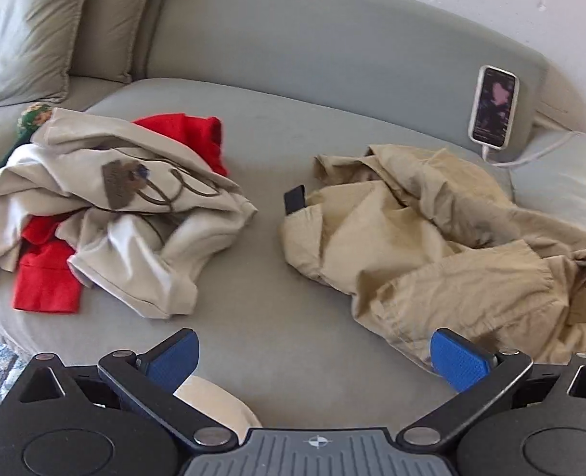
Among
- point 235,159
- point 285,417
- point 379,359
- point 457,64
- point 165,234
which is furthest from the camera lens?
point 457,64

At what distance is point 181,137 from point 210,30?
1.484 feet

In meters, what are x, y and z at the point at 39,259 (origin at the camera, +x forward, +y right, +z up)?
(0.294, -0.256, -0.020)

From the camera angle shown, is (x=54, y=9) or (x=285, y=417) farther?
(x=54, y=9)

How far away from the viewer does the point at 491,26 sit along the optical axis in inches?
24.52

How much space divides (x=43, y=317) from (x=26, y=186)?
0.14m

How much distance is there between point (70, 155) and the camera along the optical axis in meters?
0.32

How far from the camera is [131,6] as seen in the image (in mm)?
650

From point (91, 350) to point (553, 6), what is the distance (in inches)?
40.36

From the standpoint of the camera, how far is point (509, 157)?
0.63 metres

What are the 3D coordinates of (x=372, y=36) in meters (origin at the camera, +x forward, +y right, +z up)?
(0.632, 0.155, 0.411)

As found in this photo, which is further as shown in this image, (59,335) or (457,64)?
(457,64)

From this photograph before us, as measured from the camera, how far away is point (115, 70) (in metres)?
0.72

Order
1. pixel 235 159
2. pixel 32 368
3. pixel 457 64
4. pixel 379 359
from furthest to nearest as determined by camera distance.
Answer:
pixel 457 64, pixel 235 159, pixel 379 359, pixel 32 368

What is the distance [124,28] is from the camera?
0.67 meters

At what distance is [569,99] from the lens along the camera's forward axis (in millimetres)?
650

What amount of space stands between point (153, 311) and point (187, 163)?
0.598 feet

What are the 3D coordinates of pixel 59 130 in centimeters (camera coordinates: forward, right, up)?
(31.1, -25.1, 11.4)

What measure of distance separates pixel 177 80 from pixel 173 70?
7.1 centimetres

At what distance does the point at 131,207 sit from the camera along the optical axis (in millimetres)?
330

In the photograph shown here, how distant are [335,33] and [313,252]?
1.751 ft

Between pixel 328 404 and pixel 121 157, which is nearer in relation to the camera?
pixel 328 404

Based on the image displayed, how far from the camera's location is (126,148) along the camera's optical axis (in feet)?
1.12
